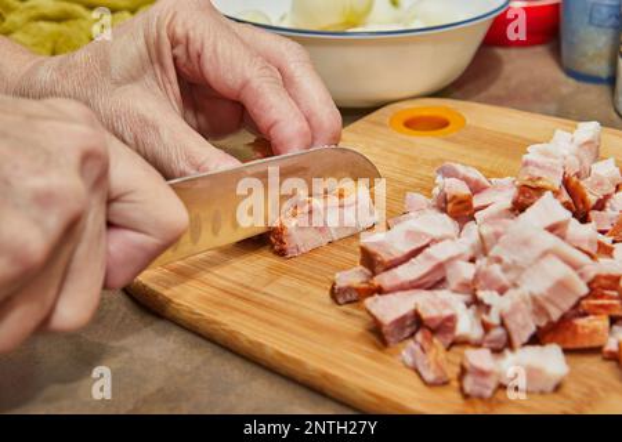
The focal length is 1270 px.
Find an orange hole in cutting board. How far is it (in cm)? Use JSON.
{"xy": [427, 122], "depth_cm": 85.3}
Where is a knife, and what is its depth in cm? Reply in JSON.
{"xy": [260, 176], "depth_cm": 67.9}
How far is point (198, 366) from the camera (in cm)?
63.0
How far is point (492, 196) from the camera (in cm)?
70.2
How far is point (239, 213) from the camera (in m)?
0.68
